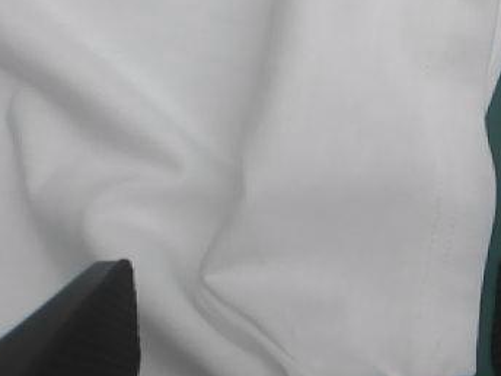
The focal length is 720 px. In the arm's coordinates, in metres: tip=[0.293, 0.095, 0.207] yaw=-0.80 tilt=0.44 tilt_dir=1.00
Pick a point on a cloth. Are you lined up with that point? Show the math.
Cloth: pixel (194, 42)
Where the gripper would land: (342, 237)
Offset right in the picture ≈ -0.055 m
Offset up in the picture ≈ 0.069 m
Picture right, in the arm's axes = (cos(yaw), sin(yaw)) = (cos(-0.80), sin(-0.80)) = (0.697, -0.717)
Picture up, in the arm's axes = (-sin(yaw), cos(yaw)) = (0.717, 0.697)
Move = offset right * picture right + offset up * picture up = -0.055 * (0.697, -0.717) + 0.069 * (0.717, 0.697) = (0.011, 0.088) m
New position = tip + move = (0.293, 0.095) + (0.011, 0.088) = (0.304, 0.183) m
Distance to move = sqrt(0.011^2 + 0.088^2) = 0.089 m
Lined up (within 0.02 m)? 0.089 >= 0.02, so no
